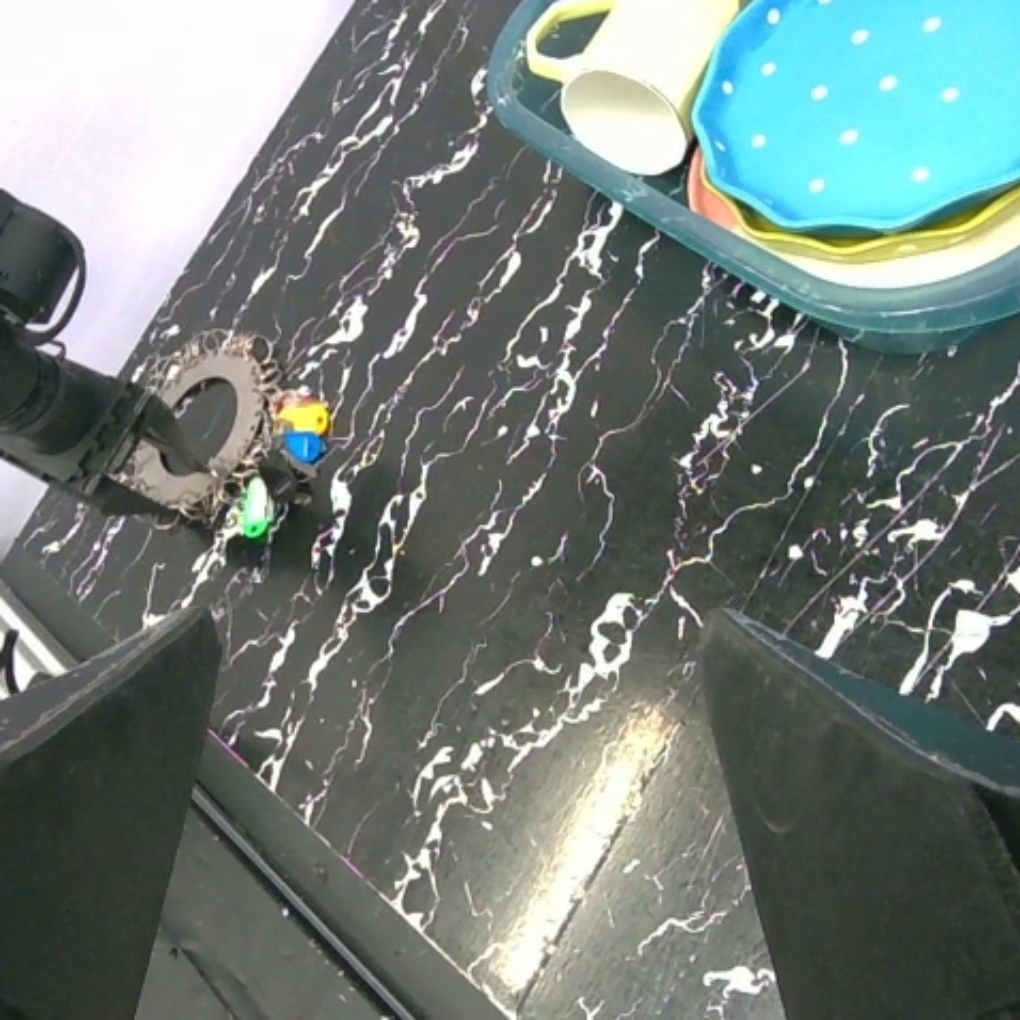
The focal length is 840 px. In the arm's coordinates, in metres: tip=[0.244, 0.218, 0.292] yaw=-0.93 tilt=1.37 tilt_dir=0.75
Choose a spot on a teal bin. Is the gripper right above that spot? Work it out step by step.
Teal bin: at (910, 321)
Going straight down, the gripper lands at: (775, 810)
Offset right in the picture ≈ 0.098 m
Offset up in the picture ≈ 0.168 m
Picture right, in the arm's axes = (cos(yaw), sin(yaw)) = (cos(-0.93), sin(-0.93)) = (0.598, -0.802)
Picture up, in the arm's axes = (-sin(yaw), cos(yaw)) = (0.802, 0.598)
Move = offset right × picture right + offset up × picture up = 0.098 × (0.598, -0.802) + 0.168 × (0.802, 0.598) = (0.193, 0.022) m
Goal = tip + move = (0.244, 0.218) + (0.193, 0.022) = (0.437, 0.240) m
Length of the move = √(0.193² + 0.022²) = 0.194 m
Lined up (within 0.02 m)? 0.194 ≥ 0.02, so no
